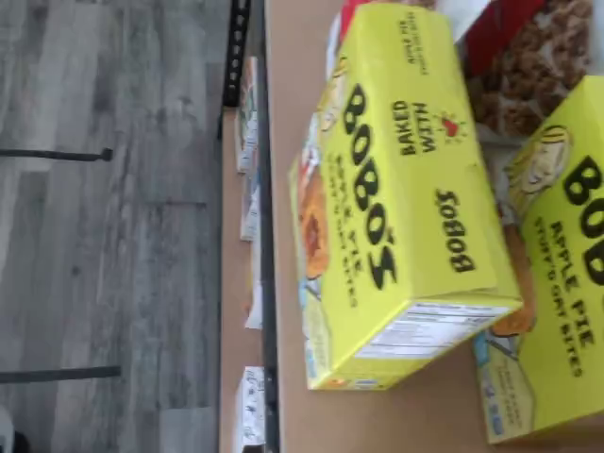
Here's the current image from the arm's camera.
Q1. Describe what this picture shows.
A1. Yellow-green boxes of Bobo's apple pie oat bites sit on a tan shelf beside other packaged food, with a grey wood-look floor to the left.

Q2. Estimate the distance between the camera and the spot at column 97, row 314. (Unit: cm)
A2. 106.6 cm

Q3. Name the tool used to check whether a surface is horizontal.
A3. A spirit level

Q4. what is distance between the spot at column 55, row 354 and the spot at column 577, row 185
(Unit: cm)
A4. 96.9 cm

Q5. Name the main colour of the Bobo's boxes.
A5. Yellow-green

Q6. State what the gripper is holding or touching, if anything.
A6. No gripper is clearly visible, so I can't tell

Q7. need distance the spot at column 243, row 209 to the lime-green Apple Pie box at column 395, row 207
(Unit: cm)
A7. 90.3 cm

Q8. What's the z-distance of the lime-green Apple Pie box at column 395, row 207 from the camera in cm?
A8. 23.1 cm

